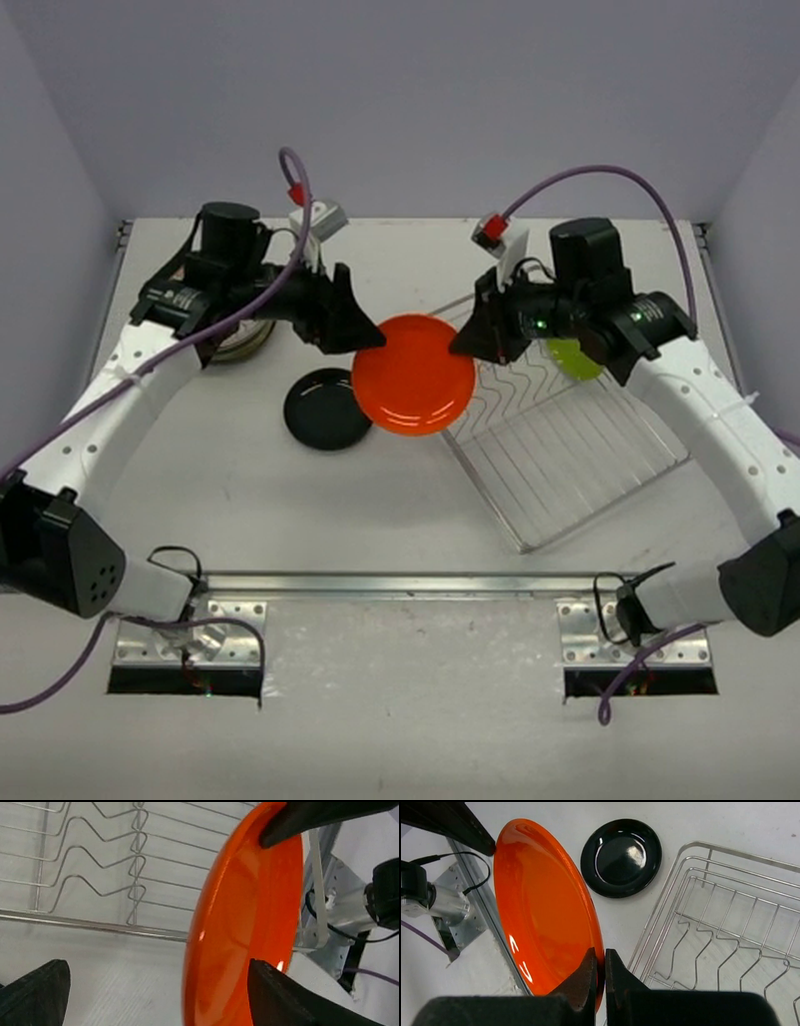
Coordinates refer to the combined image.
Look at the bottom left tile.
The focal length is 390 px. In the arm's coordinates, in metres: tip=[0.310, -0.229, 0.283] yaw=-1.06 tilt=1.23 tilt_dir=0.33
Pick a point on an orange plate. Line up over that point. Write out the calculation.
Orange plate: pixel (245, 941)
Where the gripper would land: (42, 1017)
Error right in the picture ~ 0.079 m
Error up in the picture ~ 0.032 m
Picture right, in the arm's axes = (cos(yaw), sin(yaw)) = (cos(-1.06), sin(-1.06)) = (0.489, -0.872)
Picture up, in the arm's axes = (-sin(yaw), cos(yaw)) = (0.872, 0.489)
Move = error right * picture right + error up * picture up = 0.079 * (0.489, -0.872) + 0.032 * (0.872, 0.489) = (0.067, -0.053) m
Goal = tip + move = (0.310, -0.229) + (0.067, -0.053) = (0.377, -0.282) m
Distance to move = sqrt(0.067**2 + (-0.053)**2) = 0.085 m
Lined up before moving (within 0.02 m)? 0.085 >= 0.02, so no
